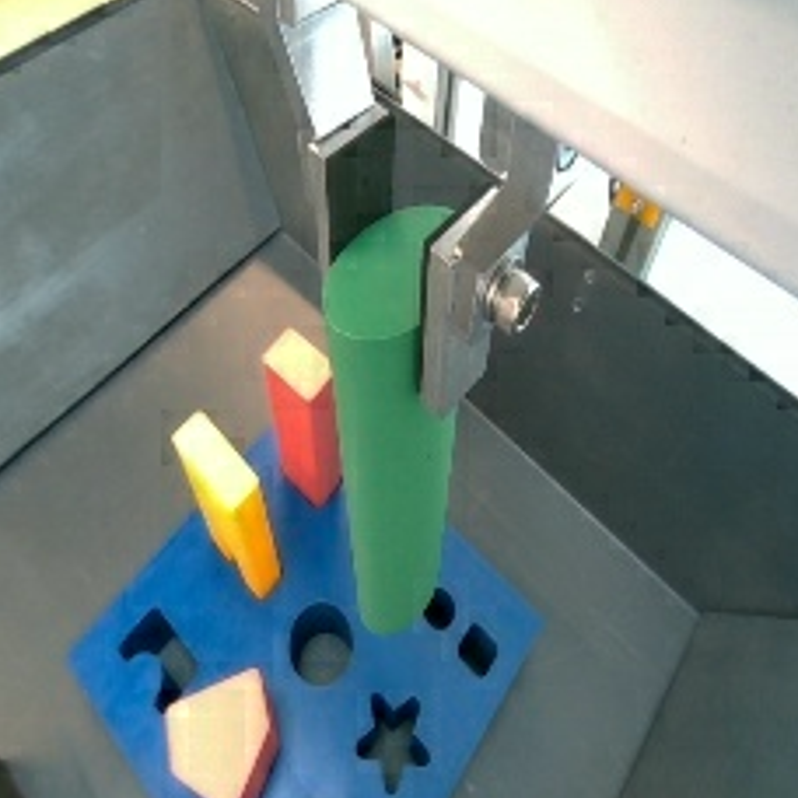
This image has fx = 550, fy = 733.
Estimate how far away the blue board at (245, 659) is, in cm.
34.9
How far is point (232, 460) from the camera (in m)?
0.305
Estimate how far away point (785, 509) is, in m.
0.360
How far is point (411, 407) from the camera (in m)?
0.148
